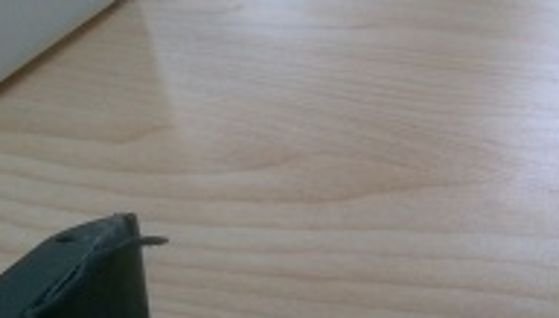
Query: How long would a straight line from the spot at (327,150) to the spot at (272,202) be? In millimetres, please.
Result: 31
Query: How long would a straight line from the spot at (356,310) to the spot at (429,299) be? In millimetres, please.
Result: 19
Query: How long would a straight line from the spot at (289,185) to the spot at (435,74) be? In millimetres, please.
Result: 84
Query: If I'm looking through this camera, how far away is the spot at (327,150)? In millimetres, please.
Result: 209
Query: please estimate depth for the spot at (272,202)
In millimetres, please.
Result: 190
Query: In this image, which is closer: the spot at (173,199) or the spot at (429,299)?
Result: spot at (429,299)
Query: Camera distance of the spot at (289,185)? In millimetres, please.
Result: 196
Query: Is the spot at (356,310) farther from the camera than the spot at (435,74), or is it the other way around?
Result: spot at (435,74)
